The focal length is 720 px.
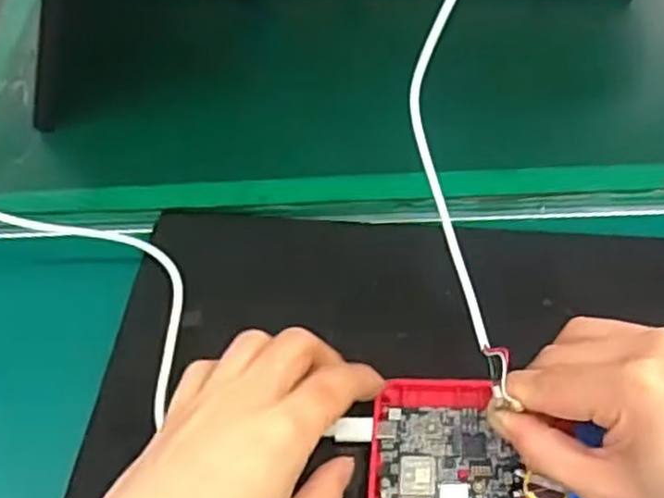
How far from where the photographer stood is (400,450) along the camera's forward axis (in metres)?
0.315

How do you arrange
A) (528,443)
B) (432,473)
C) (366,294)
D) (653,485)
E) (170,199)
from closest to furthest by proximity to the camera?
(653,485) → (528,443) → (432,473) → (366,294) → (170,199)

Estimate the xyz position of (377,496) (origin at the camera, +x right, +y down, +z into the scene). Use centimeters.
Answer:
(2.0, 10.5, 30.4)

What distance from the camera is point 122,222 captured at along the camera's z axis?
40.8 cm

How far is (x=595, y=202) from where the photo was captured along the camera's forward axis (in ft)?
1.268

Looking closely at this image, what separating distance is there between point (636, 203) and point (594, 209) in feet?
0.079

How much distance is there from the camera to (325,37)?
0.525 metres

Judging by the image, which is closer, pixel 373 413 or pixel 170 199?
pixel 373 413

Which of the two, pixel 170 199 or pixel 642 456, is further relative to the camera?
pixel 170 199

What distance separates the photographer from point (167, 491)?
0.814 ft

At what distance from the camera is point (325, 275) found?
384mm

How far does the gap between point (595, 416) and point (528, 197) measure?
0.589ft

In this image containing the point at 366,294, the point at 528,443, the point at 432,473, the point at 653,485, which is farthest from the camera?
the point at 366,294

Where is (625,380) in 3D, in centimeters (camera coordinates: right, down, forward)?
(9.8, 4.4, 22.6)

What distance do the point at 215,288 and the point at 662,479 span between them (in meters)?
0.236

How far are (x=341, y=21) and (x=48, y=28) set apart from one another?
0.661 feet

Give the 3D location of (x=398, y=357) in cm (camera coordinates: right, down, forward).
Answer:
(3.2, 5.2, 34.3)

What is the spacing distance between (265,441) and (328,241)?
16.6cm

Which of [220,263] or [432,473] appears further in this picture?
[220,263]

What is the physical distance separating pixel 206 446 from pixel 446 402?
117mm

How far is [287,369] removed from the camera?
0.287m

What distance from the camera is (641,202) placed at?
14.91 inches

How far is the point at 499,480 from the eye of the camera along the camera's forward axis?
0.302m
